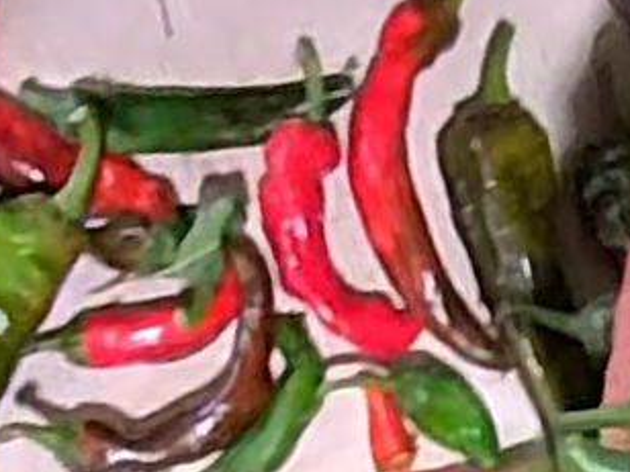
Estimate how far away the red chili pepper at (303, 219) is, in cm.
43.6
